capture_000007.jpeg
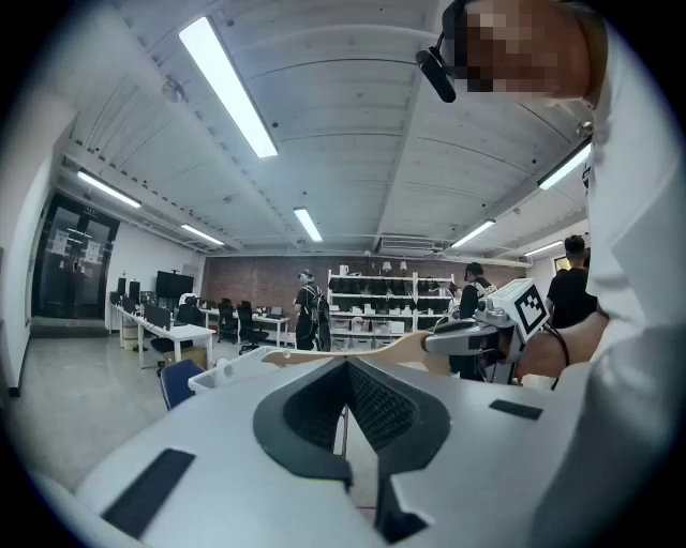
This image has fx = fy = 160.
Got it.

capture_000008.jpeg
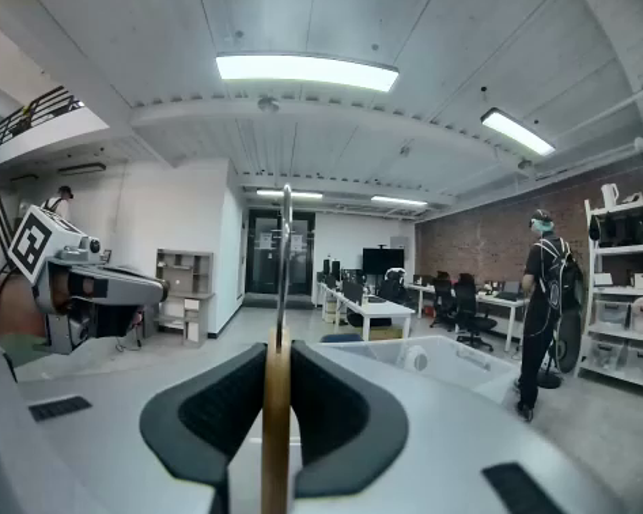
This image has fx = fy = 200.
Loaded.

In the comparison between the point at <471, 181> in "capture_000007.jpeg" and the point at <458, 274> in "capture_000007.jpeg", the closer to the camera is the point at <471, 181> in "capture_000007.jpeg".
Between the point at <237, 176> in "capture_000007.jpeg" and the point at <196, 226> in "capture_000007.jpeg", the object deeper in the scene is the point at <196, 226> in "capture_000007.jpeg".
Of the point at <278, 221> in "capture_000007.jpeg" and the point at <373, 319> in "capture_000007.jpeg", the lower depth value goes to the point at <278, 221> in "capture_000007.jpeg".
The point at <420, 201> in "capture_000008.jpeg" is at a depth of 3.97 metres.
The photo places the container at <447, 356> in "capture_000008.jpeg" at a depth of 0.82 metres.
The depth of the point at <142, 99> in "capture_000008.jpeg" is 1.28 metres.
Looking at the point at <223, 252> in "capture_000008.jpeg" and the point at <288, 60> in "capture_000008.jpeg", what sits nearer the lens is the point at <288, 60> in "capture_000008.jpeg".
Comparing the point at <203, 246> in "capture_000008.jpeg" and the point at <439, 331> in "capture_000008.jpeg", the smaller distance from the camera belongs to the point at <203, 246> in "capture_000008.jpeg".
